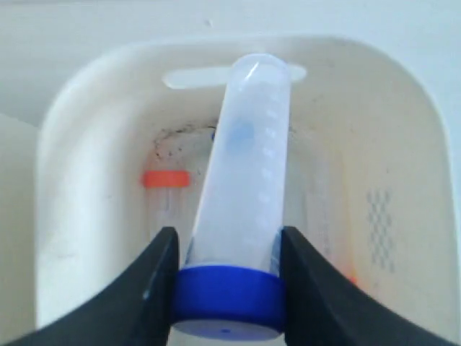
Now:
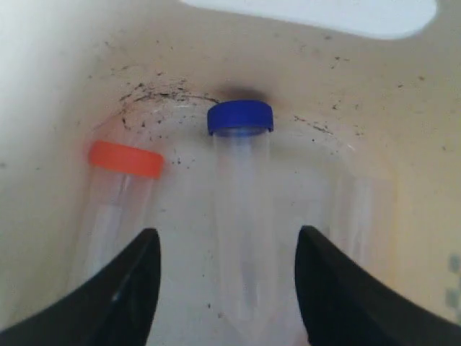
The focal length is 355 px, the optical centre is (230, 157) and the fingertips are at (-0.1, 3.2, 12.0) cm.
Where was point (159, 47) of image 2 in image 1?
[166, 111]
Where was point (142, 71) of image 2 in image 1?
[162, 123]
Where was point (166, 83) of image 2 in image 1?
[178, 124]
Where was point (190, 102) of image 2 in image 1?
[197, 132]
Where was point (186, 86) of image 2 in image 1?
[191, 123]
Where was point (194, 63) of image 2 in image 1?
[193, 112]
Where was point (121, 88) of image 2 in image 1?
[151, 136]
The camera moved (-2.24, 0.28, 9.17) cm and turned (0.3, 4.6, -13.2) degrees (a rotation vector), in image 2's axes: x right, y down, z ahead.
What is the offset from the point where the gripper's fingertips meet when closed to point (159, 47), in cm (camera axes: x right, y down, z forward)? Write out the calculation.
Match in image 1: (166, 111)
Lens distortion: small
Corrected for the turn = (166, 111) rotated by (-0.3, -4.6, 13.2) degrees = (149, 95)
Parallax in y = 95 − 47 = 48 px
Pixels from centre = 95 − 157 = -62 px
Depth = (focal length × move down − pixels from centre × move ahead) / parallax = (355 × 0.28 − (-62) × 9.17) / 48 = (99.4 − (-568.54)) / 48 = 667.94 / 48 = 13.9 cm
Right of the camera = (x − centre x) × depth / focal length = (159 − 230) × 13.9 / 355 = -2.8 cm
Down from the camera = (y − centre y) × depth / focal length = (47 − 157) × 13.9 / 355 = -4.3 cm
From the fingertips = (right, down, depth) − fingertips = (-2.8, -4.3, 13.9) − (-0.1, 3.2, 12.0) = (-2.7, -7.5, 1.9) cm
Would the fingertips close on that exact spot? no
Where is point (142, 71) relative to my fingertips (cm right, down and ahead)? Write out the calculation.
Match in image 1: (162, 123)
Lens distortion: small
Corrected for the turn = (162, 123) rotated by (-0.3, -4.6, 13.2) degrees = (142, 106)
Parallax in y = 106 − 71 = 35 px
Pixels from centre = 106 − 157 = -51 px
Depth = (focal length × move down − pixels from centre × move ahead) / parallax = (355 × 0.28 − (-51) × 9.17) / 35 = (99.4 − (-467.67)) / 35 = 567.07 / 35 = 16.2 cm
Right of the camera = (x − centre x) × depth / focal length = (142 − 230) × 16.2 / 355 = -4.0 cm
Down from the camera = (y − centre y) × depth / focal length = (71 − 157) × 16.2 / 355 = -3.9 cm
From the fingertips = (right, down, depth) − fingertips = (-4.0, -3.9, 16.2) − (-0.1, 3.2, 12.0) = (-3.9, -7.1, 4.2) cm
Would the fingertips close on that exact spot? no
